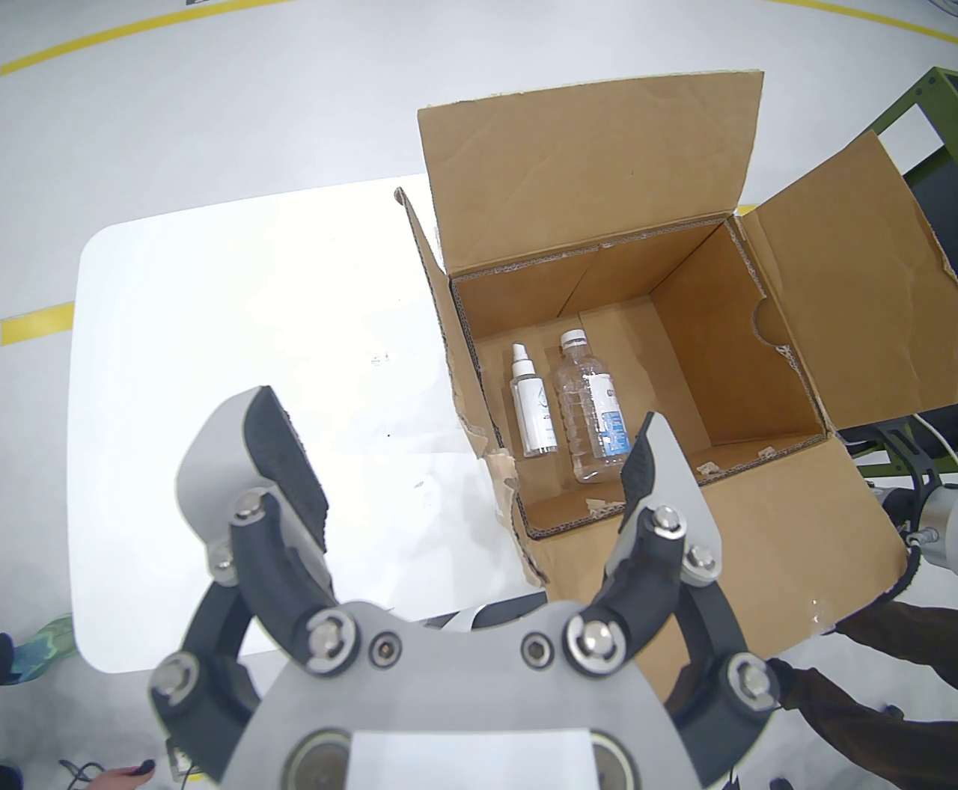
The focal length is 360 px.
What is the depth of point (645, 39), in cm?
147.6
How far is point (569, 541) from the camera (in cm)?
26.9
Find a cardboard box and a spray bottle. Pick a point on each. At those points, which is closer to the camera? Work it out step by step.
Cardboard box: pixel (750, 539), depth ≈ 25.9 cm
Spray bottle: pixel (532, 405), depth ≈ 41.6 cm
Depths: 25.9 < 41.6
Answer: cardboard box
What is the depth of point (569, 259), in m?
0.344
